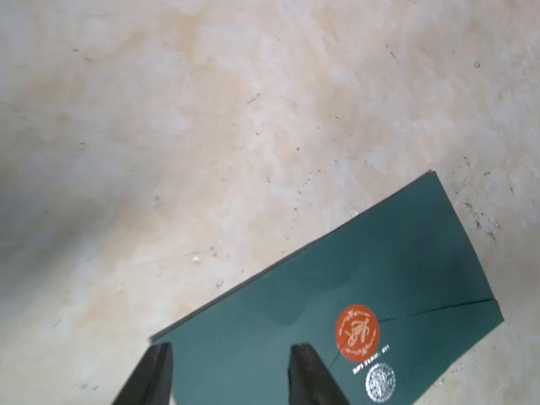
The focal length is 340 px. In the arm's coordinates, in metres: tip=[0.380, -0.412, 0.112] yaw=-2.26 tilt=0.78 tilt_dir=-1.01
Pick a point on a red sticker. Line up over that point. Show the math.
Red sticker: at (358, 328)
Spot straight below the gripper: (183, 315)
Offset right in the picture ≈ 0.106 m
Offset up in the picture ≈ -0.011 m
Picture right, in the arm's axes = (cos(yaw), sin(yaw)) = (cos(-2.26), sin(-2.26)) = (-0.636, -0.772)
Picture up, in the arm's axes = (-sin(yaw), cos(yaw)) = (0.772, -0.636)
Move = offset right × picture right + offset up × picture up = 0.106 × (-0.636, -0.772) + (-0.011) × (0.772, -0.636) = (-0.076, -0.075) m
New position = tip + move = (0.380, -0.412) + (-0.076, -0.075) = (0.304, -0.487) m
Length of the move = √((-0.076)² + (-0.075)²) = 0.107 m
Lined up already (within 0.02 m)? 0.107 ≥ 0.02, so no
